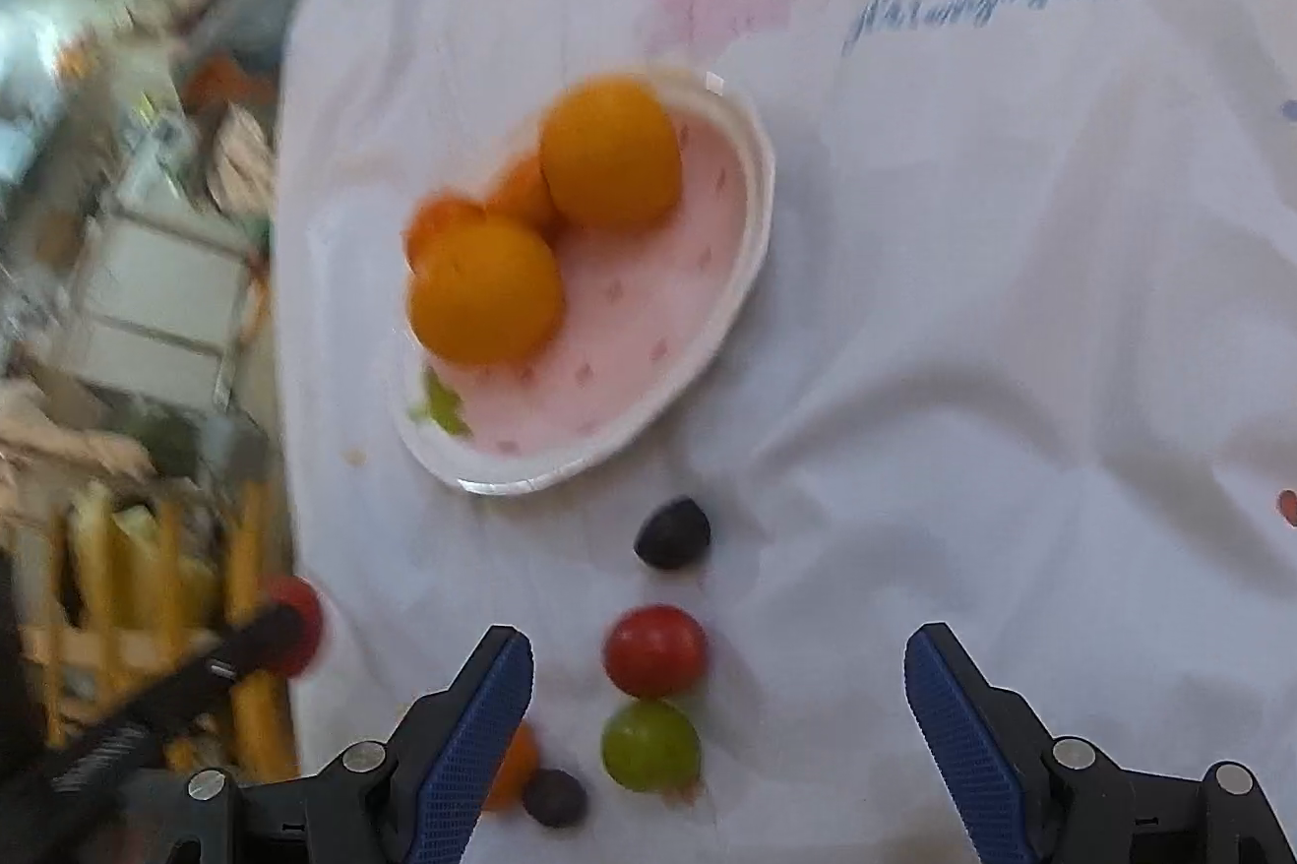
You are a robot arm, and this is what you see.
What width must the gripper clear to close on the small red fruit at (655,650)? Around 3 cm
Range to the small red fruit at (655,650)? Around 17 cm
